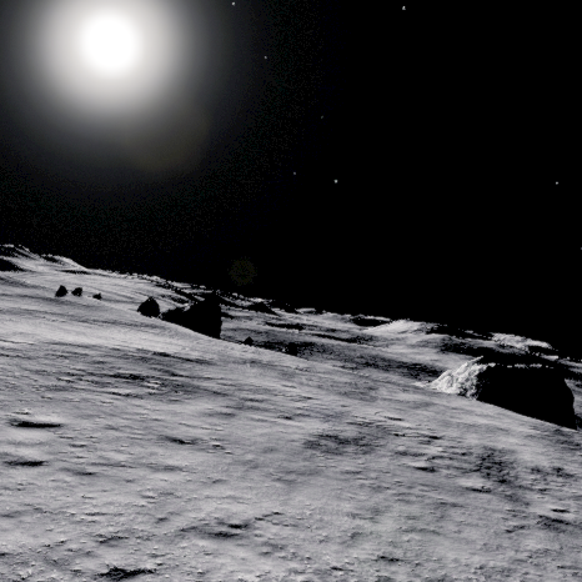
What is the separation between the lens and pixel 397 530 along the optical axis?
407 inches

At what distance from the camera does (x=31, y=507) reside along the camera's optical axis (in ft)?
26.1

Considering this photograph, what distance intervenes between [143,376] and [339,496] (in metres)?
14.8

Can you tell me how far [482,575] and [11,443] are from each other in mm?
12925

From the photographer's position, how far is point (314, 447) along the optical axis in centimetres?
1614

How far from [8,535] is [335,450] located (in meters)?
12.1

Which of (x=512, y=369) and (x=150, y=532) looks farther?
(x=512, y=369)

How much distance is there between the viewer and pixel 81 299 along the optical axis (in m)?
63.3

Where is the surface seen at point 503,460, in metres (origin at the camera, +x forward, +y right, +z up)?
(20.09, 10.93, -8.85)

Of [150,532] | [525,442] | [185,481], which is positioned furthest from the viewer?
[525,442]

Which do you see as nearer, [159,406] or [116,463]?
[116,463]

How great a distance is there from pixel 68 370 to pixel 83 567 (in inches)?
639

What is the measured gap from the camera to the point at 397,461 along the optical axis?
16.6m

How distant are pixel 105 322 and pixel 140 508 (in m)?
39.5

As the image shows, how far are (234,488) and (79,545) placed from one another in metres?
4.57

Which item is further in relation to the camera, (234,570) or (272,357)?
(272,357)

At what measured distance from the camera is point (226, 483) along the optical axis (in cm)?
1105

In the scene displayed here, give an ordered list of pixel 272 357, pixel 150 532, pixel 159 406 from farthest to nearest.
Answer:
1. pixel 272 357
2. pixel 159 406
3. pixel 150 532

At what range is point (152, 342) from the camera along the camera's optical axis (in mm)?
36503

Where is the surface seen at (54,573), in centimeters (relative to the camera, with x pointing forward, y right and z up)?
(617, -403, -484)

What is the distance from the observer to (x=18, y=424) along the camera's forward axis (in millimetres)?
12345

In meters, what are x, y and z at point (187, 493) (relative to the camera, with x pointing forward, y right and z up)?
(9.97, -2.74, -5.44)

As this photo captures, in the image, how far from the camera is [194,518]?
8.81 m
